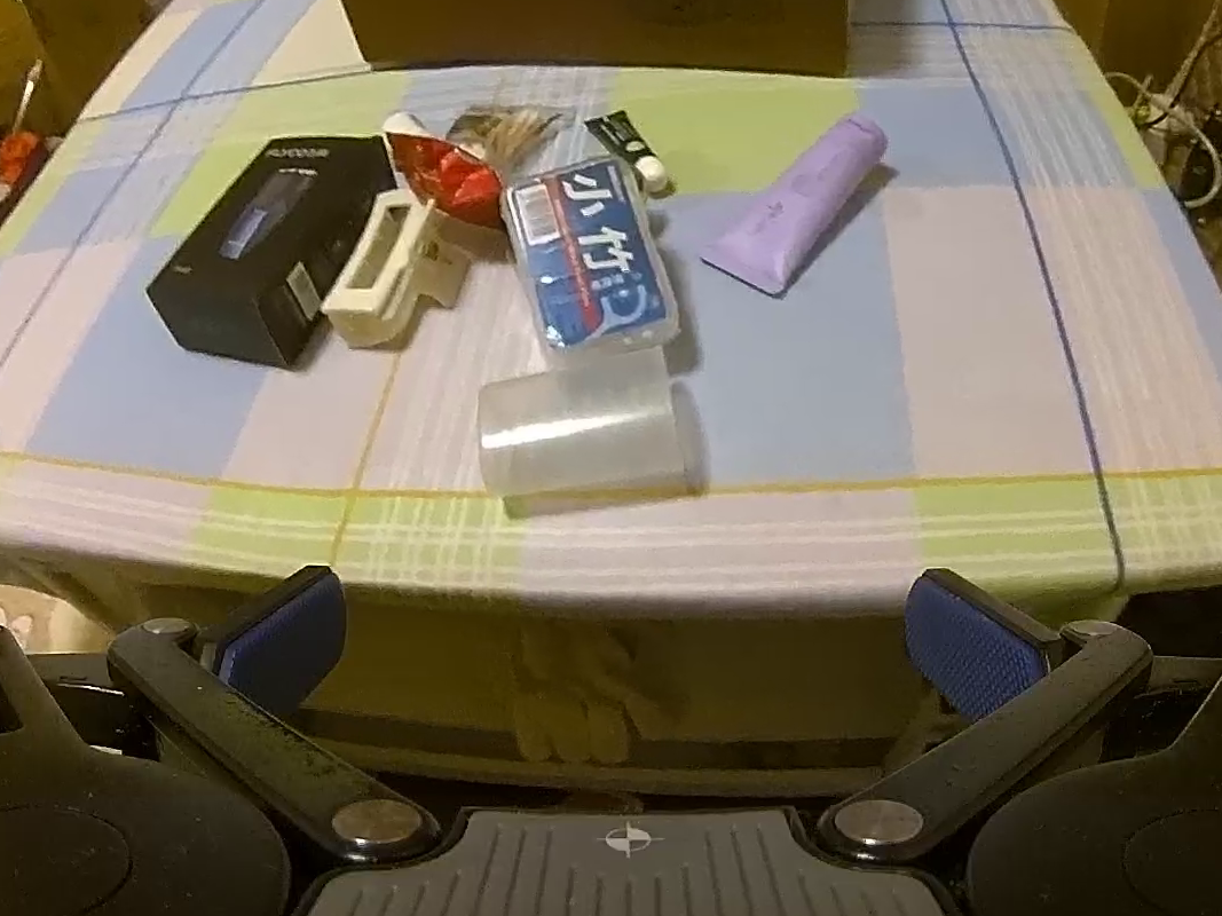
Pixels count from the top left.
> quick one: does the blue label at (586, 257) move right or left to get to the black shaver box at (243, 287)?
Left.
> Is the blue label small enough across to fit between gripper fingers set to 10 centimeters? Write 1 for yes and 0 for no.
1
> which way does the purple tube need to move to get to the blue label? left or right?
Left.
